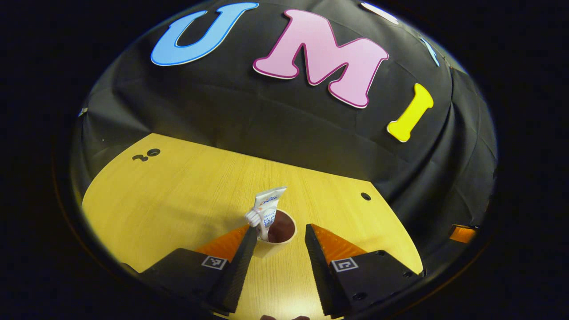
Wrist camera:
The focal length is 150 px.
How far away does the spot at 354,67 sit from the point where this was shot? 285 millimetres
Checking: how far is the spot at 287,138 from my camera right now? 461 millimetres
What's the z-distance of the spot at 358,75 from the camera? 302 millimetres
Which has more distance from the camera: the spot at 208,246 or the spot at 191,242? the spot at 191,242
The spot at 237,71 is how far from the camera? 293 millimetres
